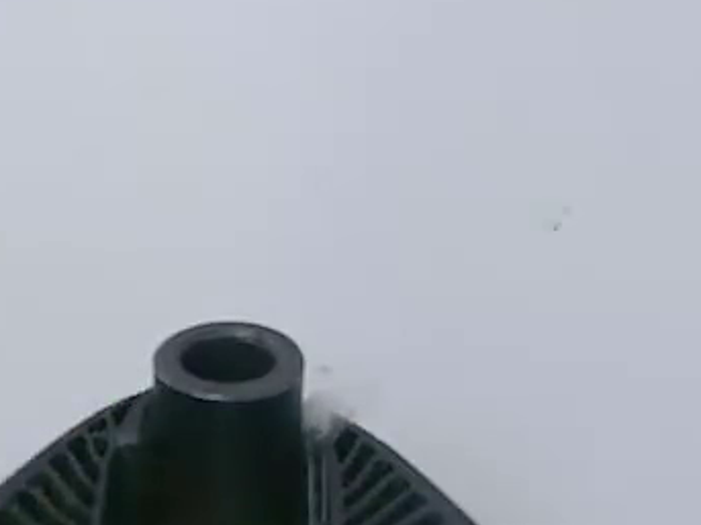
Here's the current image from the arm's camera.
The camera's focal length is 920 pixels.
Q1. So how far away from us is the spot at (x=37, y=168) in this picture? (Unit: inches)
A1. 11.6 in

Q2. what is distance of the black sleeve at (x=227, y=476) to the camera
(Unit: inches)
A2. 4.4 in

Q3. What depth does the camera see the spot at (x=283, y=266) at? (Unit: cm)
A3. 30.7 cm

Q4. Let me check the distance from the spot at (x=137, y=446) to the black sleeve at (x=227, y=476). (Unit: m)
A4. 0.012 m

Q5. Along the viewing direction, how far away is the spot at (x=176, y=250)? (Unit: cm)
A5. 30.5 cm

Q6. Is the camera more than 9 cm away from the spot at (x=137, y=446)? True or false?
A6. true

